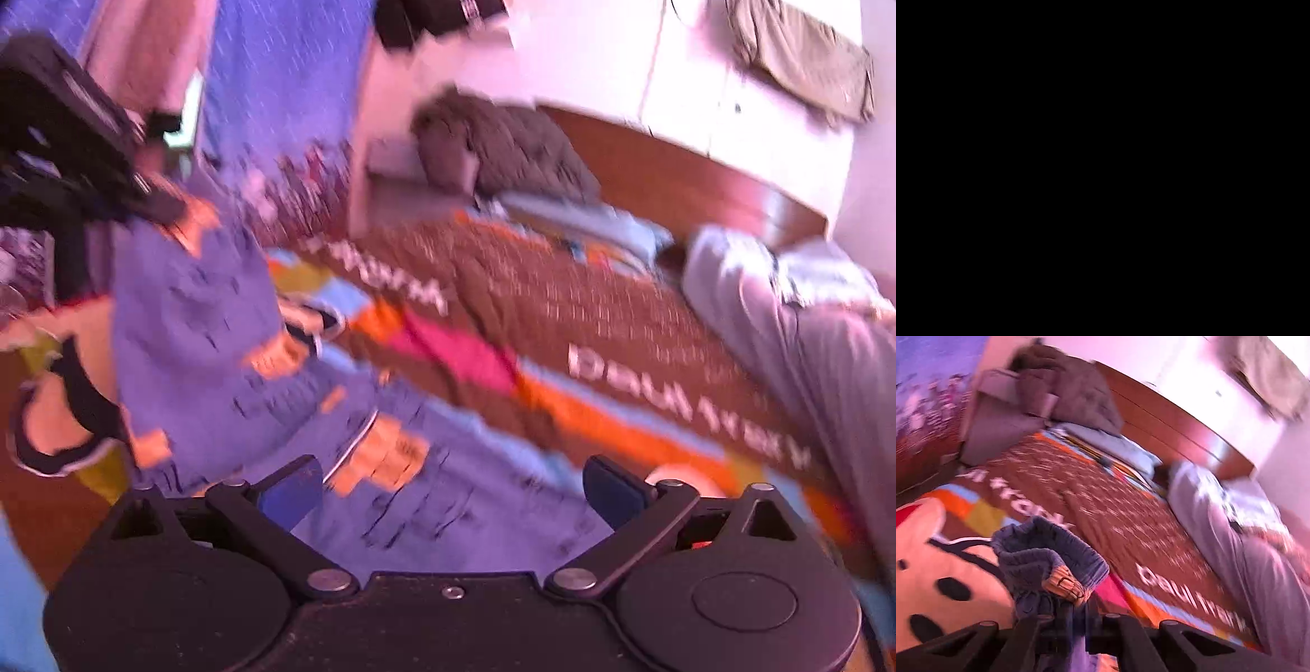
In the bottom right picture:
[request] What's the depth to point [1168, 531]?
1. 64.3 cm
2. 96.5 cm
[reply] 2.
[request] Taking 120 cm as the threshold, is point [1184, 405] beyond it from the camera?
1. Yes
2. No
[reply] 1.
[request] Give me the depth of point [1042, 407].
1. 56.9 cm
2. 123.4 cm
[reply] 2.
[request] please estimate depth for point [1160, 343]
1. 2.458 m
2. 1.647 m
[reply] 2.
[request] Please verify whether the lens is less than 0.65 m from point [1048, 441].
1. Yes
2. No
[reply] 2.
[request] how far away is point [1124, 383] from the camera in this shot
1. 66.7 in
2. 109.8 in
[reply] 1.
